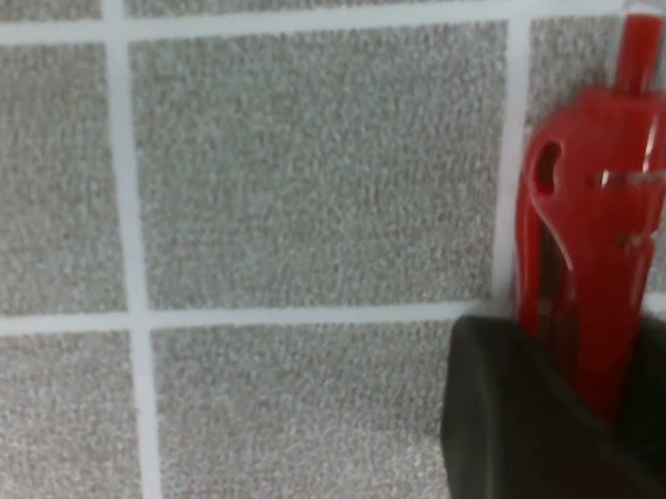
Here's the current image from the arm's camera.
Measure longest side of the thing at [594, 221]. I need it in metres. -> ~0.042 metres.
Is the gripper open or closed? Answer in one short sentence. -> It's hard to tell, because the dark parts at the bottom right are blurry and only partly in view.
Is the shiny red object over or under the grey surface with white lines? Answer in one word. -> Over
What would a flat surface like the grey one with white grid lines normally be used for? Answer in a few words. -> Putting things on
